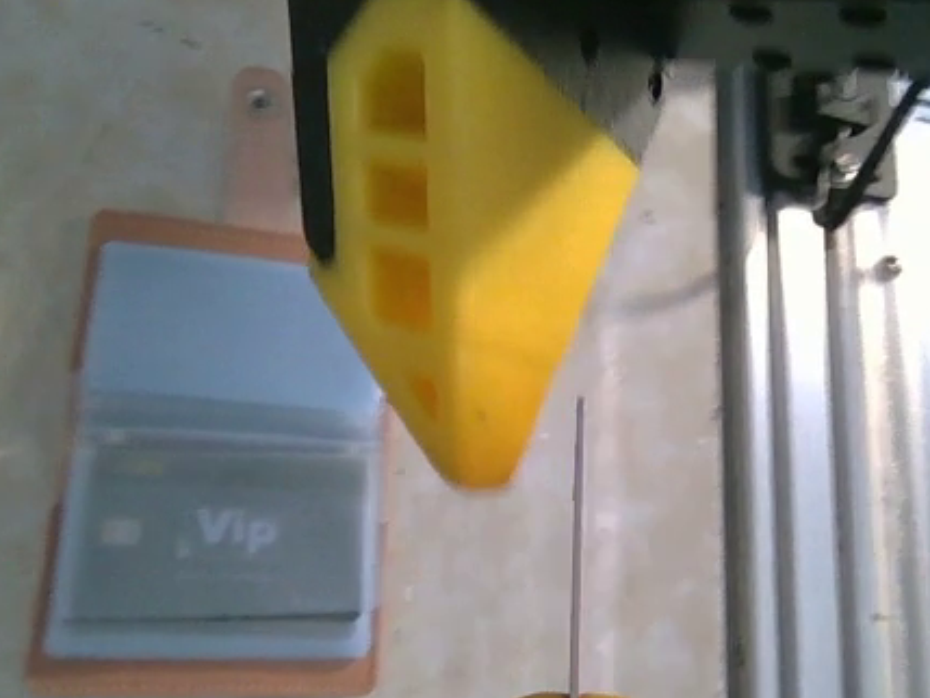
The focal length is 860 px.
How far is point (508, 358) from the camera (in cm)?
12.0
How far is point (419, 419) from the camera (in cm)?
11.5
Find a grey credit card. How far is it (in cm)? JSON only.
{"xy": [191, 536], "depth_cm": 27.0}
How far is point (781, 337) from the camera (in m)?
0.36
